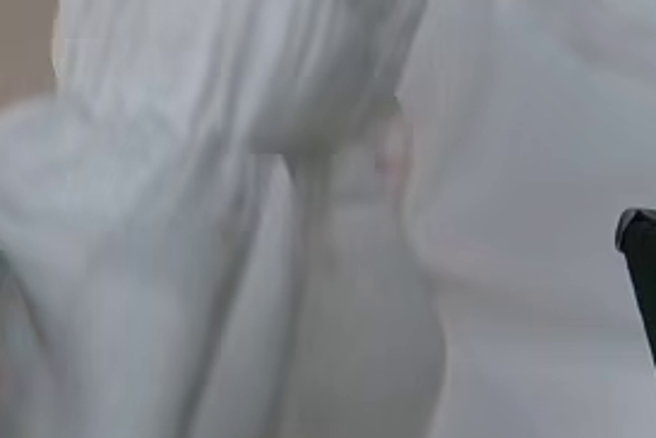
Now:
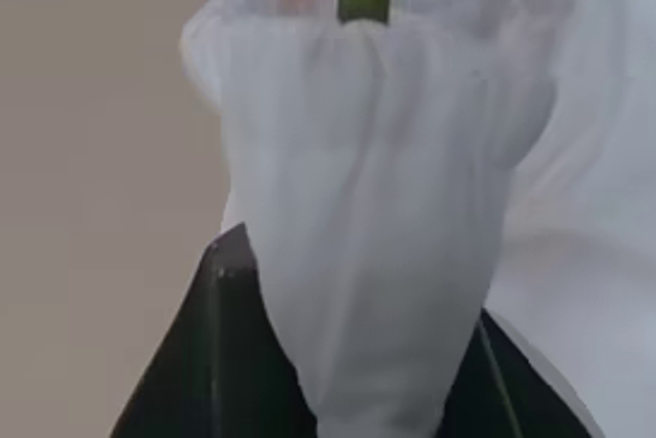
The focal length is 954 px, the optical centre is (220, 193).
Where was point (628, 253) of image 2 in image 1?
[452, 270]
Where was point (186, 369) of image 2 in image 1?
on the gripper
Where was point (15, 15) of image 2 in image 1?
out of view
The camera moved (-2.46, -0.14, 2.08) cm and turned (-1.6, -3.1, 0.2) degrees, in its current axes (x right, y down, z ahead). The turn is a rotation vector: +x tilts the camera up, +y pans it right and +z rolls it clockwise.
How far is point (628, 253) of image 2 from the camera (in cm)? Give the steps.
Match in image 1: (452, 270)
Lens distortion: small
With the camera's turn undone = (452, 270) rotated by (1.6, 3.1, -0.2) degrees = (507, 243)
Parallax in x = 507 - 628 = -121 px
Pixels from centre = 507 - 220 = 287 px
Depth = (focal length × move right - pixels from centre × move ahead) / parallax = (954 × (-2.46) - 287 × 2.08) / (-121) = (-2346.84 - 596.96) / (-121) = -2943.8 / (-121) = 24.3 cm
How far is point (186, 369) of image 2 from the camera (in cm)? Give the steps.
Match in image 1: it moves with the camera, so can't triangulate
Depth by eye ≈ 6.4 cm
